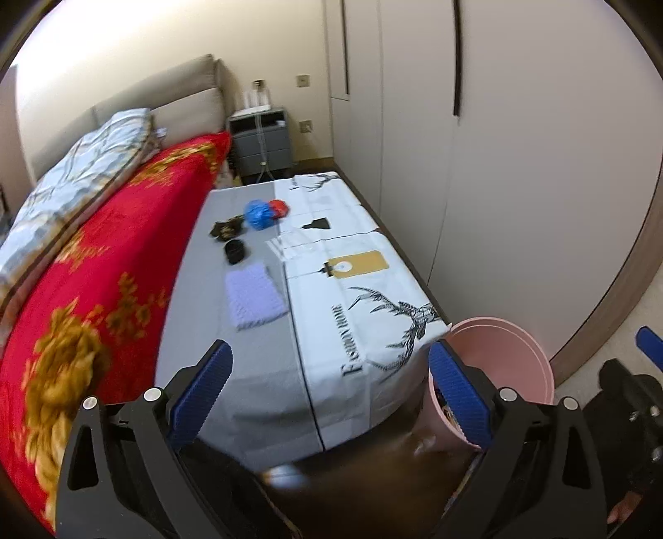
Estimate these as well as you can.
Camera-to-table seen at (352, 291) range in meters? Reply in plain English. Relative to the camera, the table seen at (352, 291) sits at a depth of 0.437m.
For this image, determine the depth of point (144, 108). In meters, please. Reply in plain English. Point (144, 108) has a depth from the camera of 0.938m.
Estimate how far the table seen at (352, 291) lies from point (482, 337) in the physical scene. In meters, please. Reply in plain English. In the real scene, point (482, 337) and the table seen at (352, 291) are separated by 0.278m, point to point.
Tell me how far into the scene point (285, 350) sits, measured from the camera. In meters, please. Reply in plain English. Along the camera's viewing axis, point (285, 350) is 0.355m out.
